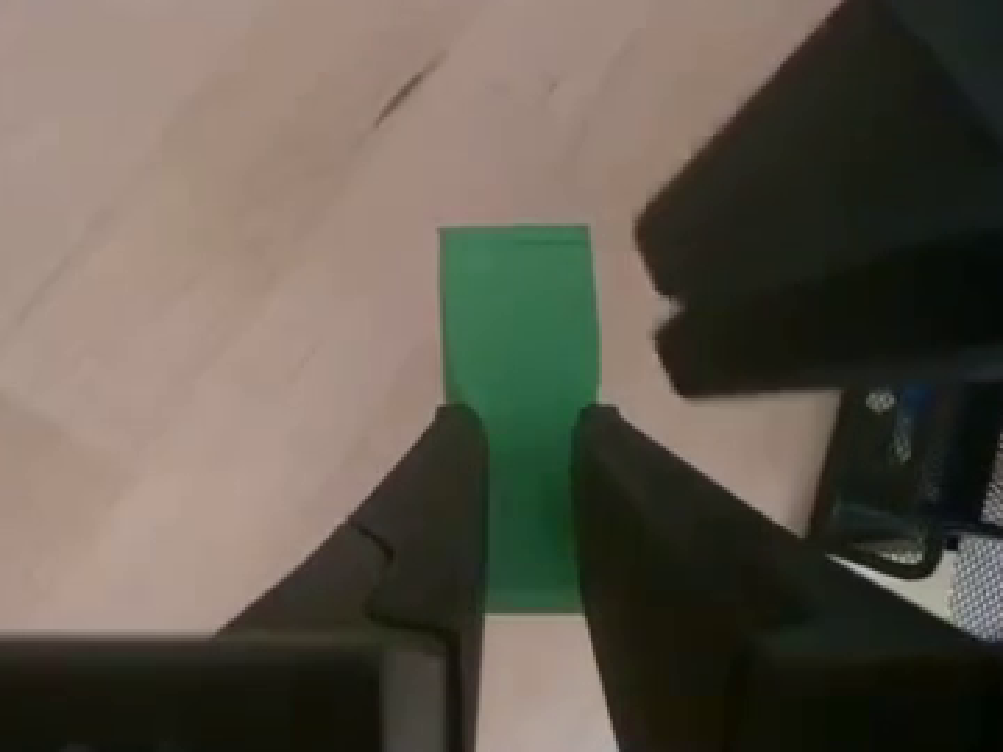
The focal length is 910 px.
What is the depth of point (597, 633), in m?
0.090
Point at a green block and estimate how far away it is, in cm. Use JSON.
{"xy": [519, 282], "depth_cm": 11.5}
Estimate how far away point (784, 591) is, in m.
0.063
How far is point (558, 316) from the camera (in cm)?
11.4
